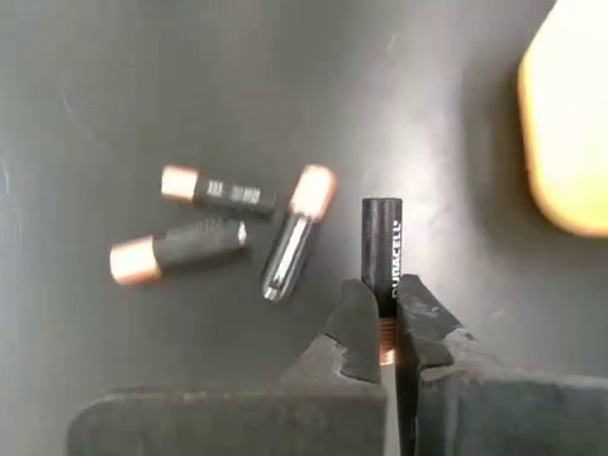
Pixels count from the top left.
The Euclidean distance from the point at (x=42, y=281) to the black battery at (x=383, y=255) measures 13.8 cm.
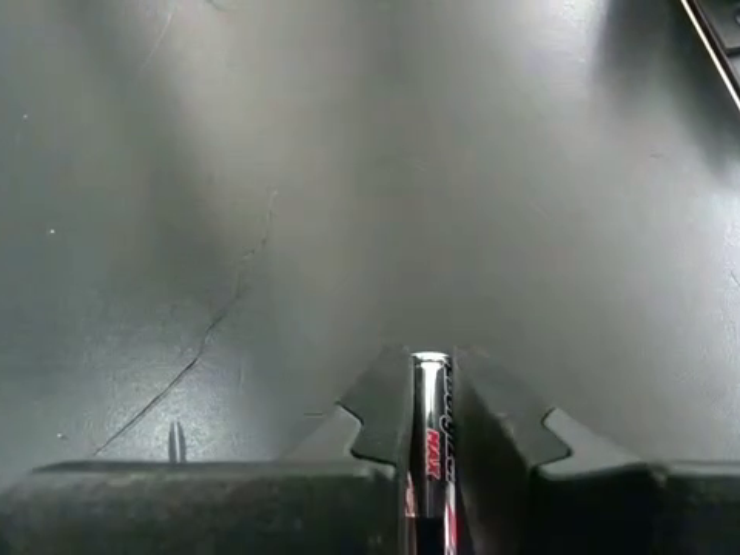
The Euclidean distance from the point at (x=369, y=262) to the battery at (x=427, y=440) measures 5.8 cm.
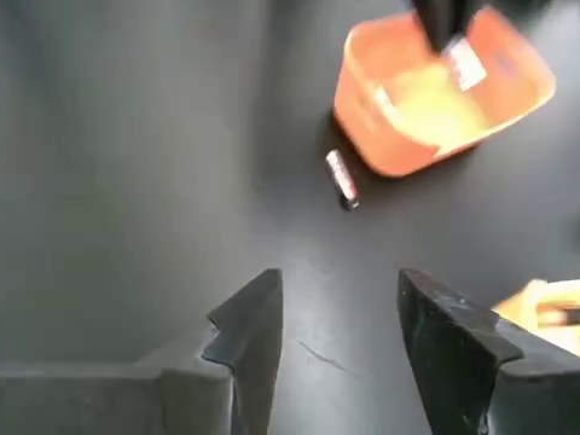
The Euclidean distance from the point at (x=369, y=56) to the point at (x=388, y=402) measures 24.6 cm.
